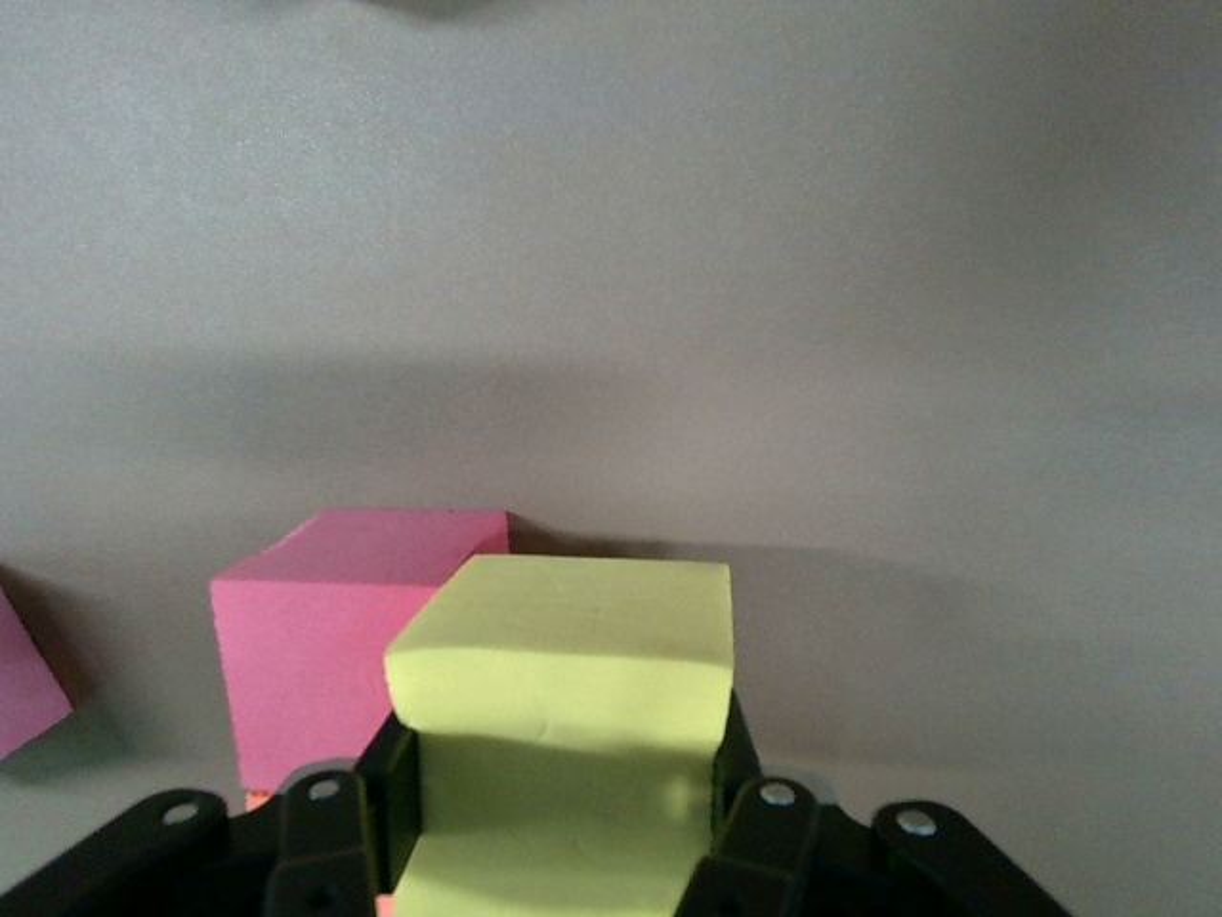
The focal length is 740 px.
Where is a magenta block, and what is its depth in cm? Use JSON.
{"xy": [308, 612], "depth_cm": 17.7}
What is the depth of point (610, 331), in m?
0.21
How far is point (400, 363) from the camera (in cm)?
22.1
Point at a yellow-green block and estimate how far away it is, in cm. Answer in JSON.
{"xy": [562, 682], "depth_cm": 13.5}
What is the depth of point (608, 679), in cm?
13.4
